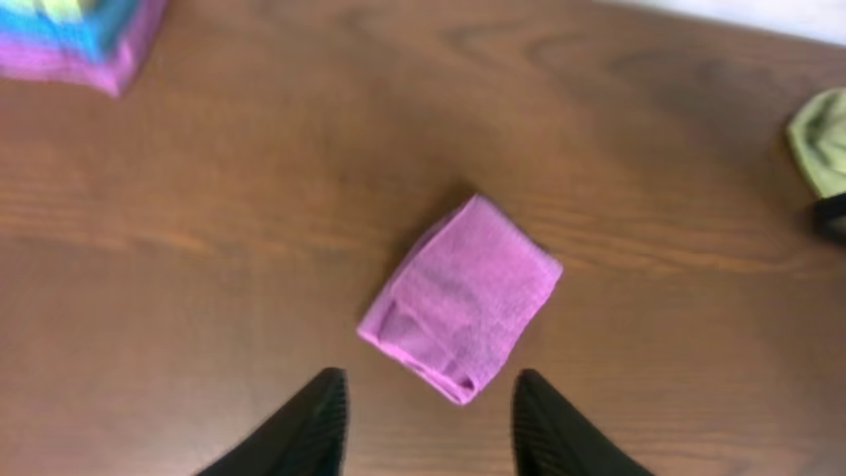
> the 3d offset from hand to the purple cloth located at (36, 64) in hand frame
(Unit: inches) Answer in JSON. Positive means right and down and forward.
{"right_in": -12.4, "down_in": -1.9, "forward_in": 11.8}
